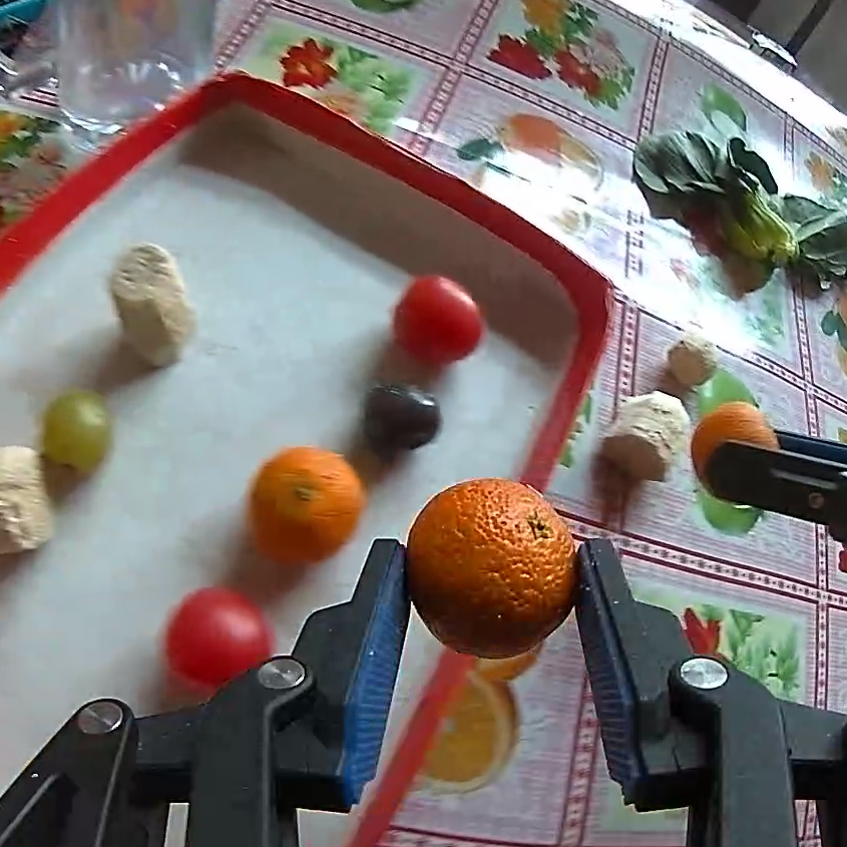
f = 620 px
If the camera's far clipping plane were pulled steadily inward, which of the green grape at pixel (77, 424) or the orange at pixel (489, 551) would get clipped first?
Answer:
the green grape
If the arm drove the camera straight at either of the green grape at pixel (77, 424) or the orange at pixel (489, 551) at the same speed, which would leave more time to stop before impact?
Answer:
the green grape
